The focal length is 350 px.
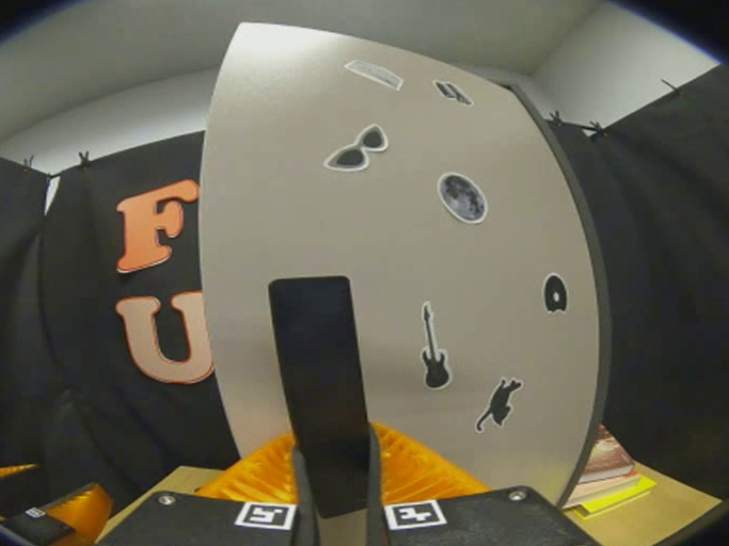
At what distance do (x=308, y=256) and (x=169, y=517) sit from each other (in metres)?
0.142

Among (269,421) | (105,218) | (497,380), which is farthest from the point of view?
(105,218)

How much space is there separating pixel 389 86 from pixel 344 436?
0.853 feet

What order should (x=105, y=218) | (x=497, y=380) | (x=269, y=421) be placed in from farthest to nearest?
(x=105, y=218)
(x=497, y=380)
(x=269, y=421)

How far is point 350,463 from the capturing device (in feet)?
0.432

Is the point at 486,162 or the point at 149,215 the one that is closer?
the point at 486,162

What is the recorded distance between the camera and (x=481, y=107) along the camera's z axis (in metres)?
0.257

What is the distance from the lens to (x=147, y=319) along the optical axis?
454 millimetres

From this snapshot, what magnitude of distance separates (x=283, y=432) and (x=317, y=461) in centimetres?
2.3

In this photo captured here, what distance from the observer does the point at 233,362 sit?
0.142 meters

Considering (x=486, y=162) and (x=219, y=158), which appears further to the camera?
(x=486, y=162)

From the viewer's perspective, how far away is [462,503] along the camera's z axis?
0.067 metres

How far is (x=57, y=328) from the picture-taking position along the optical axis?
389 mm

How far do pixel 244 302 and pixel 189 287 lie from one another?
1.334 feet

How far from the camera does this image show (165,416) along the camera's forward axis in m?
0.444

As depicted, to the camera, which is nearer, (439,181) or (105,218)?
(439,181)

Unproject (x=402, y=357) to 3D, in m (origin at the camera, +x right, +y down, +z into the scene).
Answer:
(0.021, 0.052, 0.178)

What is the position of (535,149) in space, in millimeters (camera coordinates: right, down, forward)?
(161, -133, 271)

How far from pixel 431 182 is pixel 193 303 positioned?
433mm

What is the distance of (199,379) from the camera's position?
1.546 feet

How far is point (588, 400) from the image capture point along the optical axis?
225 millimetres

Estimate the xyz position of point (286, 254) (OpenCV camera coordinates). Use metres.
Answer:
(-0.039, -0.011, 0.165)

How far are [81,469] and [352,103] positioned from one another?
2.273 feet
